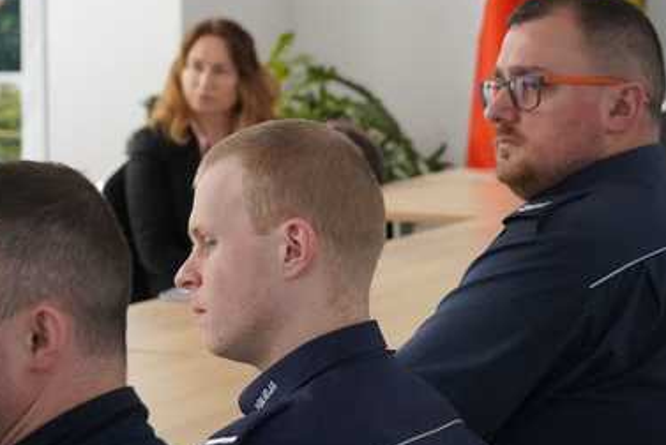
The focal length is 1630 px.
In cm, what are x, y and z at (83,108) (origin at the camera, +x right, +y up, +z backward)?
(-112, 51, -728)

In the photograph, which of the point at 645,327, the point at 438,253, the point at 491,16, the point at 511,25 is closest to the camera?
the point at 645,327

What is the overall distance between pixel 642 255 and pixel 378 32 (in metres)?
5.64

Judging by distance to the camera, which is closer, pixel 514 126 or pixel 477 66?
pixel 514 126

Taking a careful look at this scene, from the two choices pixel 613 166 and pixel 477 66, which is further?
pixel 477 66

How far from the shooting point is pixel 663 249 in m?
2.26

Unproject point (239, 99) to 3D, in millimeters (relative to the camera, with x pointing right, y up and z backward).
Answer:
(-289, 378, -5012)

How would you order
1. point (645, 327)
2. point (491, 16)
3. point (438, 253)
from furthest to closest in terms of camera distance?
point (491, 16) → point (438, 253) → point (645, 327)

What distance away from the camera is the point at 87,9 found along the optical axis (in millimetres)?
7231

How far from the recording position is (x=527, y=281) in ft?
7.28

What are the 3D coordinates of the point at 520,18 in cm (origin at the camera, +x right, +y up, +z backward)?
(30, 33, -261)

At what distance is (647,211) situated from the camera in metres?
2.31

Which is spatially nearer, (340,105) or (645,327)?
(645,327)

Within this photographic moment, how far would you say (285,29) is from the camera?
7.91m

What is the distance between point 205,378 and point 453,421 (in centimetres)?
118

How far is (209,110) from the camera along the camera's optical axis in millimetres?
4952

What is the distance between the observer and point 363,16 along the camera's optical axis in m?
7.82

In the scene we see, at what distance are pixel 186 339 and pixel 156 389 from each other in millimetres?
422

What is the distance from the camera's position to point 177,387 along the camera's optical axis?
276 cm

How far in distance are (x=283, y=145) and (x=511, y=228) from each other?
2.05 feet

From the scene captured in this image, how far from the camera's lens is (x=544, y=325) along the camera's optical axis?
2.18 metres

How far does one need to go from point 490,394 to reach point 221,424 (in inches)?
21.5

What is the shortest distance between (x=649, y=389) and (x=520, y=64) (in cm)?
63
